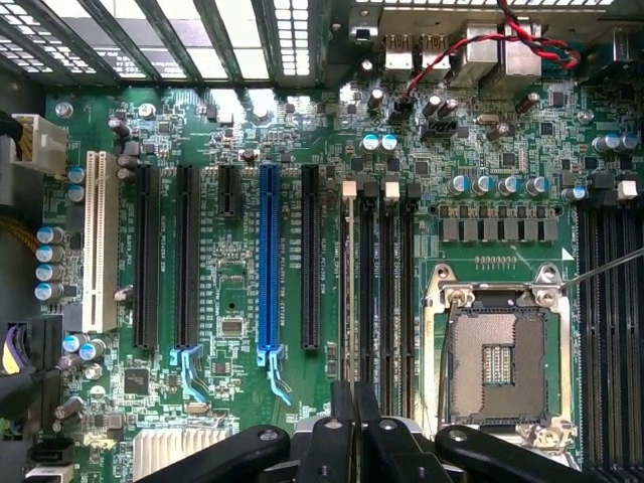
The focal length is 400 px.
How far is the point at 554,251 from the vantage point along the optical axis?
0.205m

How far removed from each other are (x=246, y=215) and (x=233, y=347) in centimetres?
6.7

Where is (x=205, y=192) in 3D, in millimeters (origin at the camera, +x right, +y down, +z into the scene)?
(-59, -27, 202)

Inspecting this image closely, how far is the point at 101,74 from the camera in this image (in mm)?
191

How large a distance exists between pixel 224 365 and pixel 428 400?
10.4 centimetres

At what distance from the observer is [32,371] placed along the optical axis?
0.147 meters

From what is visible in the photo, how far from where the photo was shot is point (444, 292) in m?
0.201

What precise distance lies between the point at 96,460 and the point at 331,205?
0.569 ft

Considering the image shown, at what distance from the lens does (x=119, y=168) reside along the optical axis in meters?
0.195

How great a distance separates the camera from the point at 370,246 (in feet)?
0.663

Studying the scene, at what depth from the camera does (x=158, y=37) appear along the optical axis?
6.42 inches

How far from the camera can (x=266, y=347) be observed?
19.1 cm

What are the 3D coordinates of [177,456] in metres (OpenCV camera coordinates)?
(-0.070, 0.102, 0.191)

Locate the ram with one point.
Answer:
(350, 292)

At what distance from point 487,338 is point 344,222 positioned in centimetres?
9.4

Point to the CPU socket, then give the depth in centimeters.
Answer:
(498,358), 20.1 centimeters
